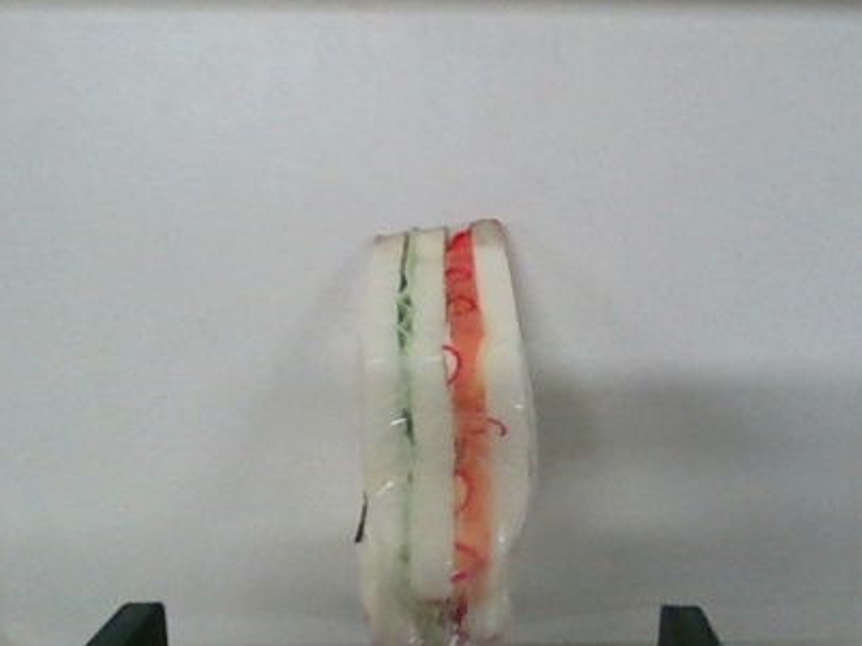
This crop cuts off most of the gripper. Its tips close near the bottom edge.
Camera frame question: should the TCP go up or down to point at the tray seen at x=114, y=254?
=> Up, toward the tray.
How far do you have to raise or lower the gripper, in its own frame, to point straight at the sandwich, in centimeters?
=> 1.2 centimetres up in the wrist view.
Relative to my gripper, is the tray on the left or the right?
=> Left, I think.
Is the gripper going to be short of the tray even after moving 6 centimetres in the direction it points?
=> Yes
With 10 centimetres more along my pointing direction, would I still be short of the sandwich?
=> No
